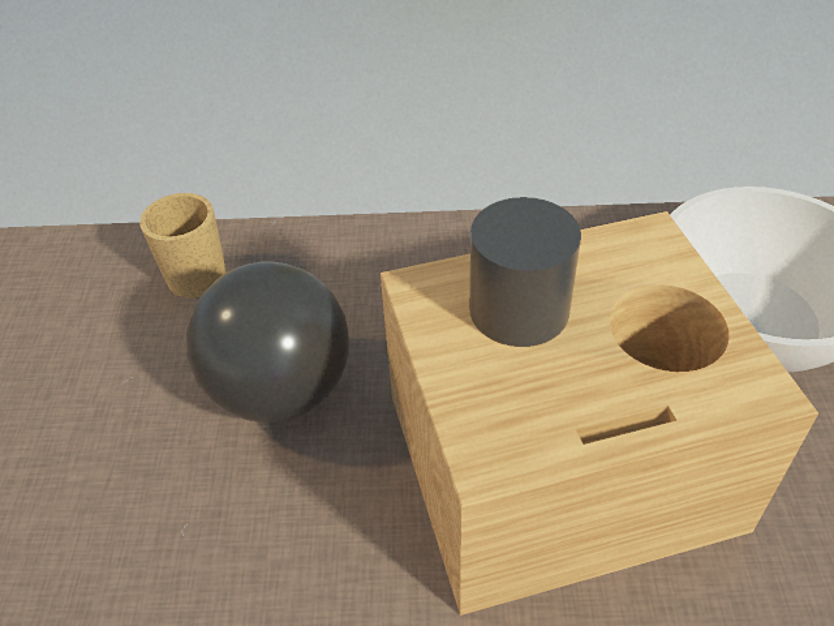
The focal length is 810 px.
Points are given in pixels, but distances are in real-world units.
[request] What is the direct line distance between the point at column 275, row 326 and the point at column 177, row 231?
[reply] 5 in
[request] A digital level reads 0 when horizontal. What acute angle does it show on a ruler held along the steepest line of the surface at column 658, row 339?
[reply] 90°
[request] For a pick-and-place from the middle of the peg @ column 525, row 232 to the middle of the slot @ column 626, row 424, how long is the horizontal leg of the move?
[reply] 2 in
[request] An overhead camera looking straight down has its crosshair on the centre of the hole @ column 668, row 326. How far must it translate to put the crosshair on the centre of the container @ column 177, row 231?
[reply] 9 in
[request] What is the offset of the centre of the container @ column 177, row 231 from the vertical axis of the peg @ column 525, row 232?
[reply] 7 in
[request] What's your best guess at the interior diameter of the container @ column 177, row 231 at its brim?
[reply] 1 in
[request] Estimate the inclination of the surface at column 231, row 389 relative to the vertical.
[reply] 13°
